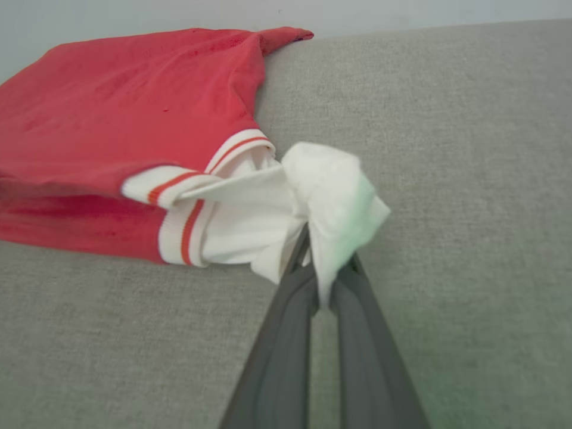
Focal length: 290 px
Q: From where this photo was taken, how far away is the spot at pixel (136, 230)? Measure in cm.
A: 14.8 cm
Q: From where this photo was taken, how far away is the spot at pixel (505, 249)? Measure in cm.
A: 11.3 cm
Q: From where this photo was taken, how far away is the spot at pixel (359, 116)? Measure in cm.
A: 17.2 cm
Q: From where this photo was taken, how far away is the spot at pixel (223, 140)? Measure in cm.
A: 16.8 cm
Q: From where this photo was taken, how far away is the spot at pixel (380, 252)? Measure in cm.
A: 12.4 cm
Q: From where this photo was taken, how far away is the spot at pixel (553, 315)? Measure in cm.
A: 9.7 cm
